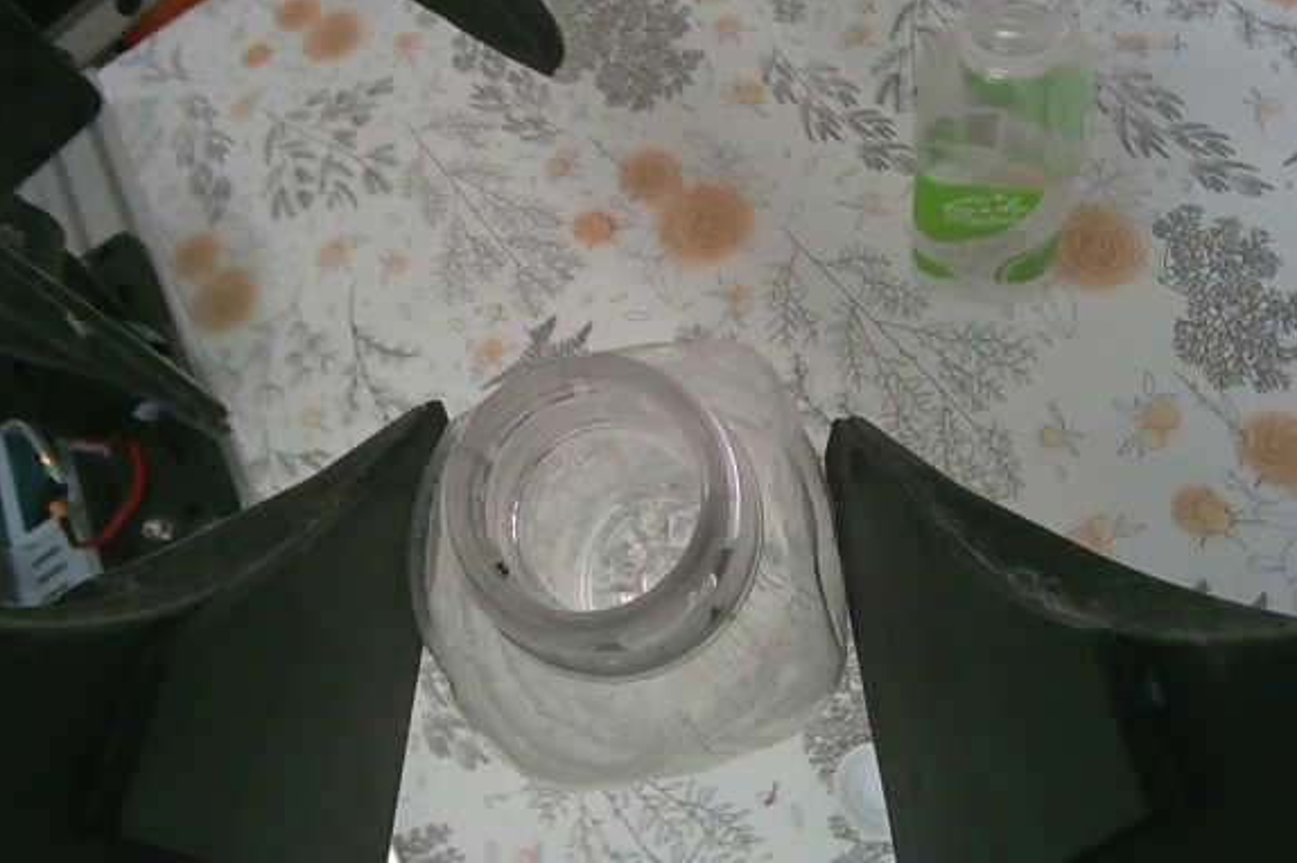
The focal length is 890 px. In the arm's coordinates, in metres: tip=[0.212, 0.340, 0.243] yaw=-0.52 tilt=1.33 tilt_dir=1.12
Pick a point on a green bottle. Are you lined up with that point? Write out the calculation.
Green bottle: pixel (1004, 118)
Spot straight below the gripper: (640, 431)
Offset right in the picture: about 0.089 m
Offset up in the picture: about 0.133 m
Picture right, in the arm's axes = (cos(yaw), sin(yaw)) = (cos(-0.52), sin(-0.52)) = (0.868, -0.497)
Picture up, in the arm's axes = (-sin(yaw), cos(yaw)) = (0.497, 0.868)
Move = offset right * picture right + offset up * picture up = 0.089 * (0.868, -0.497) + 0.133 * (0.497, 0.868) = (0.143, 0.071) m
Goal = tip + move = (0.212, 0.340) + (0.143, 0.071) = (0.355, 0.411) m
Length of the move = sqrt(0.143^2 + 0.071^2) = 0.160 m
Lined up (within 0.02 m)? 0.160 >= 0.02, so no
